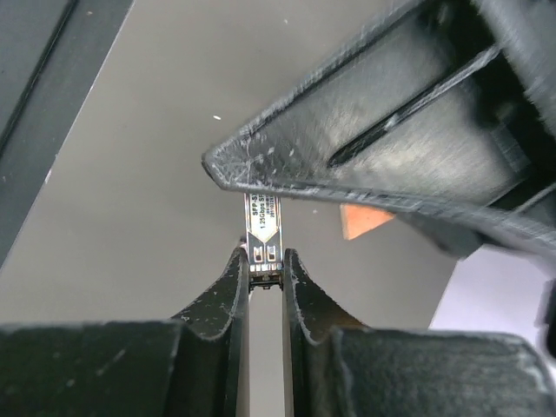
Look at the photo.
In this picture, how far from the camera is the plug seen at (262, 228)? By my estimate, the plug seen at (262, 228) is 13 centimetres from the camera.
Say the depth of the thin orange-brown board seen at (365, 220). From the lens, the thin orange-brown board seen at (365, 220) is about 51 centimetres away.
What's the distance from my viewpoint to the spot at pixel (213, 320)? The distance from the camera to the spot at pixel (213, 320) comes out to 8 centimetres.
